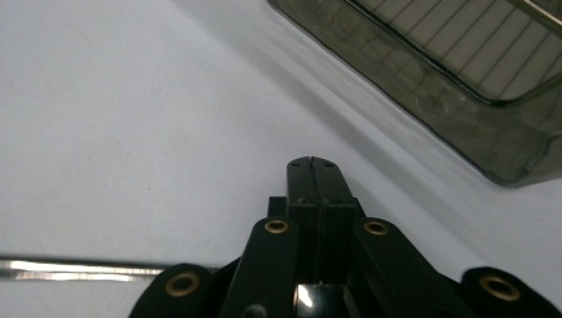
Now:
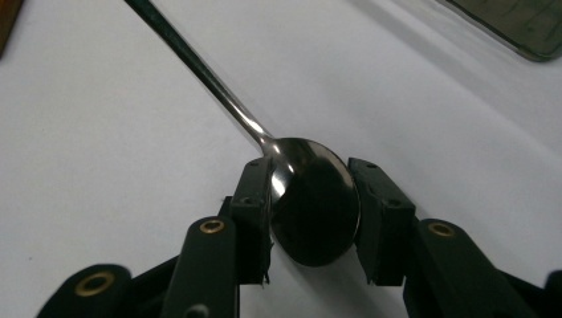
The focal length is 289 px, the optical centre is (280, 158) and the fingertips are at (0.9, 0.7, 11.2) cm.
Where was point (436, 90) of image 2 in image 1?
[407, 224]
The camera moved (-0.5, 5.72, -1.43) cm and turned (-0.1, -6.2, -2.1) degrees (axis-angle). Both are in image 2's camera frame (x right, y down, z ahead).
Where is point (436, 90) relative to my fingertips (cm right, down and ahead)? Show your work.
Same point in image 1: (407, 224)
Lens distortion: small
Without the rotation = (407, 224) rotated by (0.1, 6.2, 2.1) degrees = (444, 233)
Disparity in y = 233 - 90 = 143 px
Pixels from centre = 233 - 158 = 75 px
Depth = (focal length × move down - pixels from centre × move ahead) / disparity = (289 × 5.72 - 75 × (-1.43)) / 143 = (1653.08 - (-107.25)) / 143 = 1760.33 / 143 = 12.3 cm
Right of the camera = (x - centre x) × depth / focal length = (436 - 280) × 12.3 / 289 = 6.6 cm
Down from the camera = (y - centre y) × depth / focal length = (90 - 158) × 12.3 / 289 = -2.9 cm
Offset = (right, down, depth) - fingertips = (6.6, -2.9, 12.3) - (0.9, 0.7, 11.2) = (5.7, -3.6, 1.1) cm
If I closed now, would that point be between the fingertips? no
